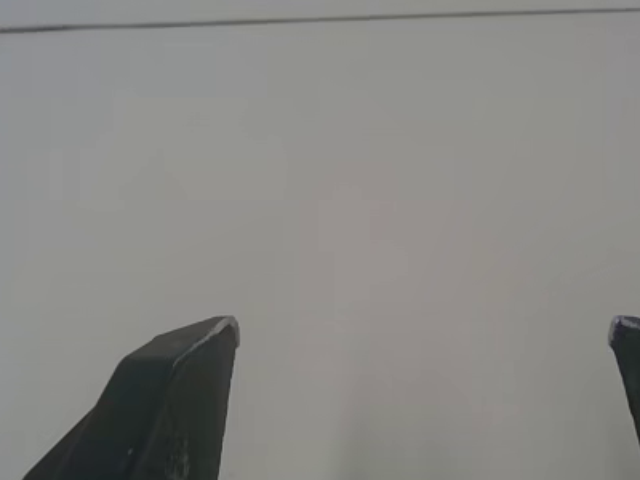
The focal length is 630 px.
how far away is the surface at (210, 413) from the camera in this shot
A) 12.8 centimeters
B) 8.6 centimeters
B
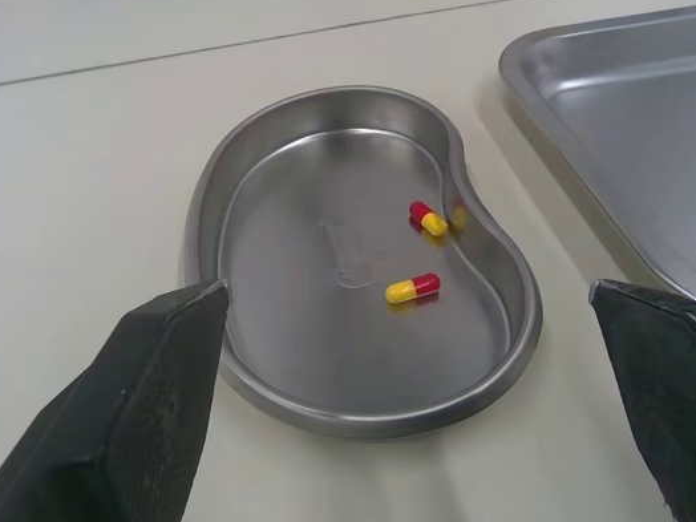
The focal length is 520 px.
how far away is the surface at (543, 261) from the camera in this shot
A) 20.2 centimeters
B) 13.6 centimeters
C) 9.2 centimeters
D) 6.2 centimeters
A
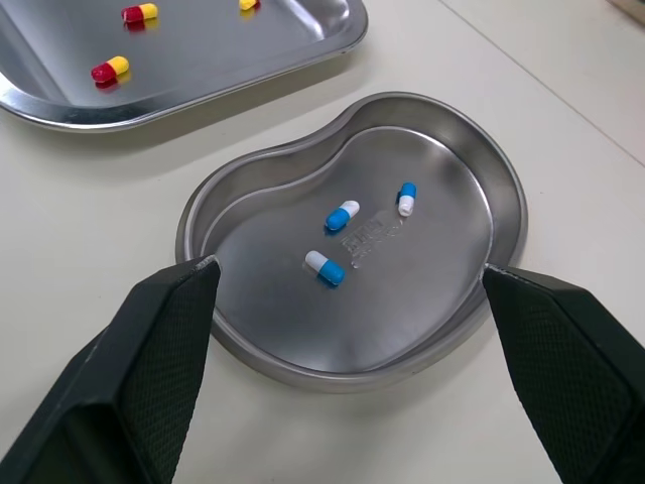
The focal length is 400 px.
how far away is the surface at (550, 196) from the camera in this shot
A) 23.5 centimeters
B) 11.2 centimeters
A
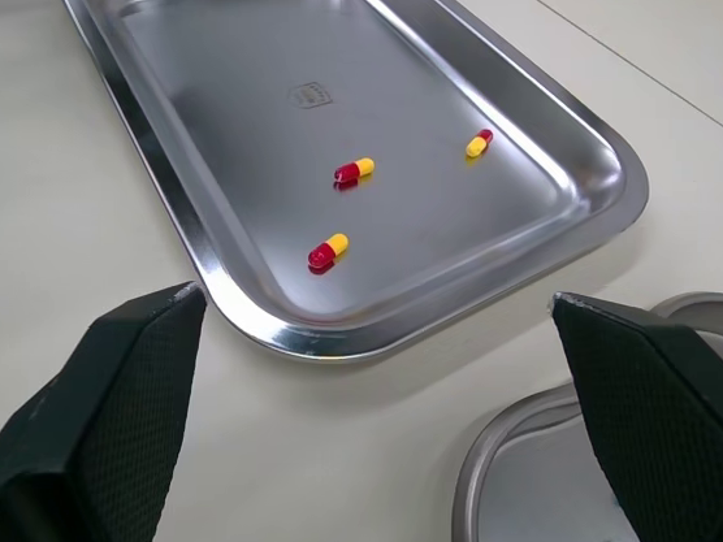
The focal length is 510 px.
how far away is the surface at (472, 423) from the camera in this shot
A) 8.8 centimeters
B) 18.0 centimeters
B
